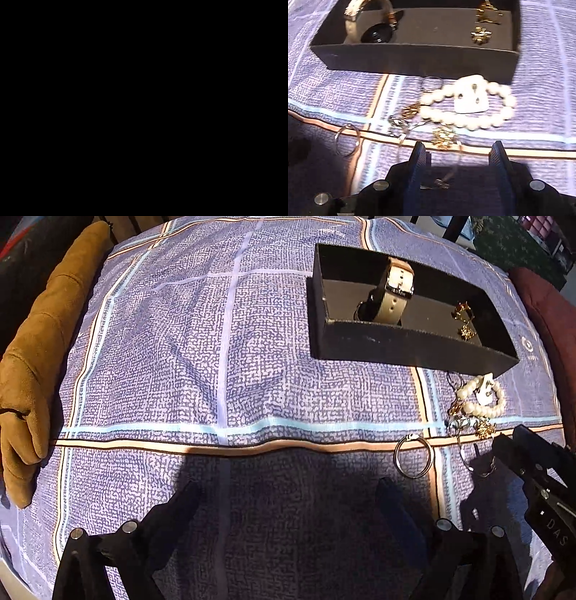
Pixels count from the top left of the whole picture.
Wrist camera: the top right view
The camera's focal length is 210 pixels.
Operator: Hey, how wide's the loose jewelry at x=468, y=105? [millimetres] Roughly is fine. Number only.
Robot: 27
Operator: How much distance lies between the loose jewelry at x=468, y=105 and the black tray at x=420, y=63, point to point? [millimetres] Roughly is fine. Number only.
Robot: 51
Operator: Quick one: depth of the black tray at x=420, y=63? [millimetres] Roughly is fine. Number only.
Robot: 164
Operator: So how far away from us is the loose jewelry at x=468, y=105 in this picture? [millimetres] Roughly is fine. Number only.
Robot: 160
